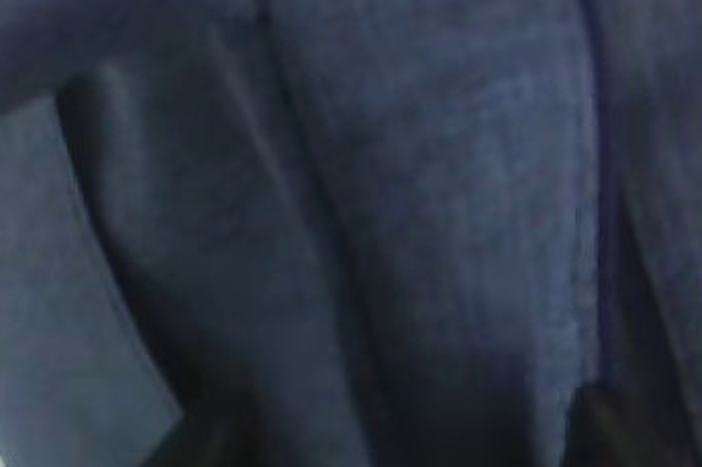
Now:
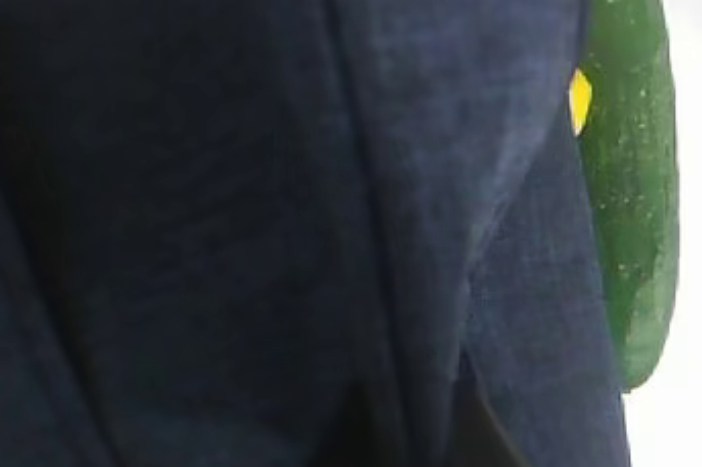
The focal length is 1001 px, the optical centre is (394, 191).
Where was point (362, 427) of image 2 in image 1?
on the gripper
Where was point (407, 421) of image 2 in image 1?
on the gripper
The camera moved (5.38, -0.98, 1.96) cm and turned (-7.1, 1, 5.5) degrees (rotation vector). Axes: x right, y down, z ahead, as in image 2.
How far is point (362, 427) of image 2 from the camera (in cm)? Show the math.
Same point in image 1: it moves with the camera, so can't triangulate
Depth by eye ≈ 10.2 cm
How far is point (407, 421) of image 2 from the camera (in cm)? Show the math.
Same point in image 1: it moves with the camera, so can't triangulate
Depth by eye ≈ 10.3 cm
